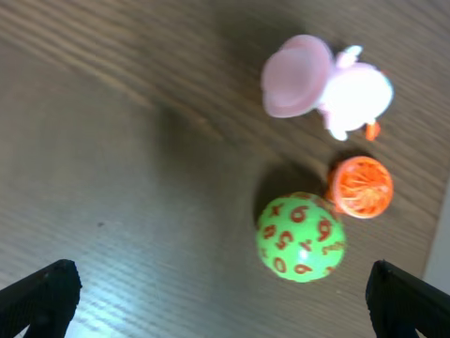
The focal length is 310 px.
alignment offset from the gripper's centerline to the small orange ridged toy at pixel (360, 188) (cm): right 11.9 and down 5.3
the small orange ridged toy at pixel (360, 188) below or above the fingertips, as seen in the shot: above
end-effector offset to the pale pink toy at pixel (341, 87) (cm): right 10.0, up 2.4 and forward 17.7
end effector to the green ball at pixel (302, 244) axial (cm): 8.9
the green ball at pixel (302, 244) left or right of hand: right
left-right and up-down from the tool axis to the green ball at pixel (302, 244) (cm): right 5.7 and down 6.1
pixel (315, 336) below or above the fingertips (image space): below
